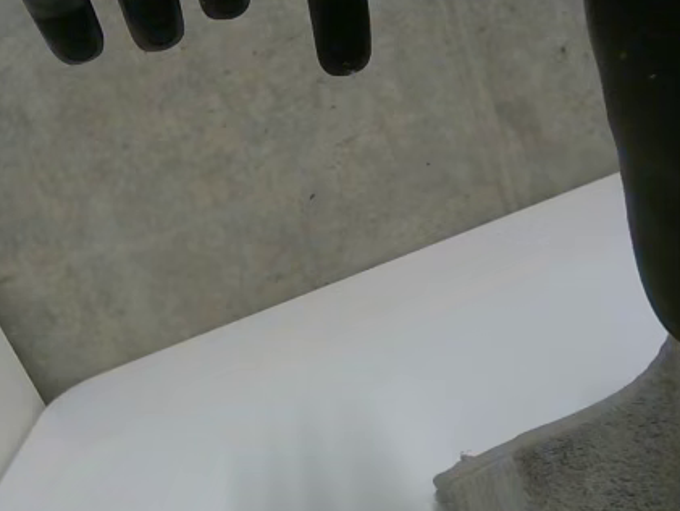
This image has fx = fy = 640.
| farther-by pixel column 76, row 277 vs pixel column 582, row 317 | 20.0 cm |
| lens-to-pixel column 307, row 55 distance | 63.7 cm |
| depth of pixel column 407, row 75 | 65.6 cm |
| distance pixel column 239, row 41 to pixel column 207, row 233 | 20.3 cm |
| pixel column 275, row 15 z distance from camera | 62.1 cm |
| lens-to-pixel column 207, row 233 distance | 68.0 cm |
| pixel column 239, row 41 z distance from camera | 62.5 cm |
